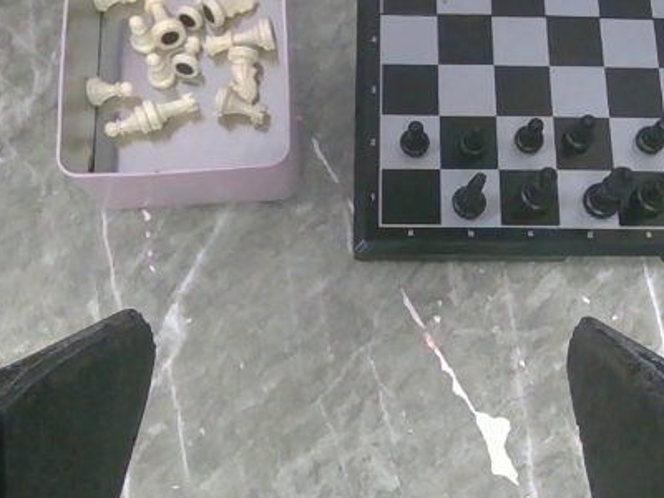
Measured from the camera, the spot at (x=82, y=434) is 11.8 cm away.
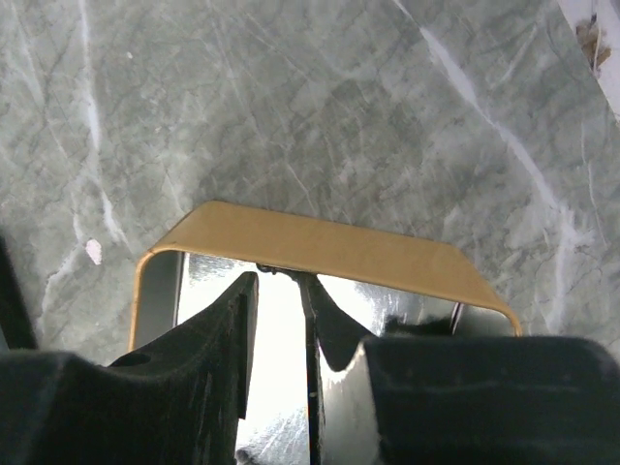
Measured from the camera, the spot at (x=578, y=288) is 17.1 cm away.
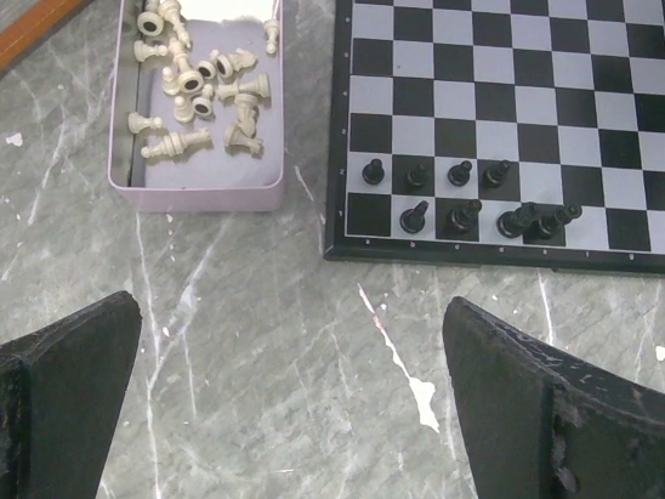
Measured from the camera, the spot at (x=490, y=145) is 39.4 cm away.
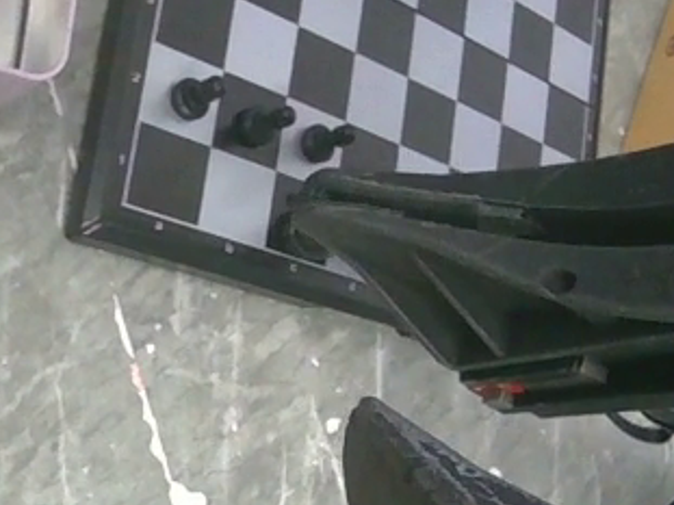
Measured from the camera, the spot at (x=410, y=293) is 31.5 cm away.
